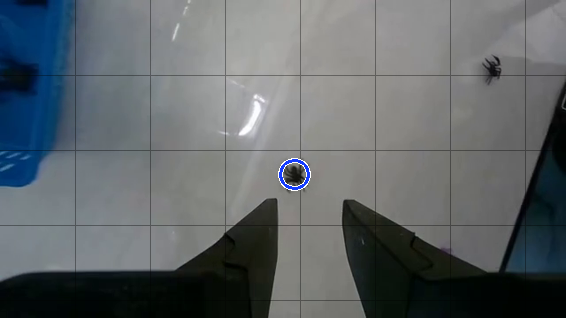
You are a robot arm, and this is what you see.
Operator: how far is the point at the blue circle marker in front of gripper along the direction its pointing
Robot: It's 0.162 m.
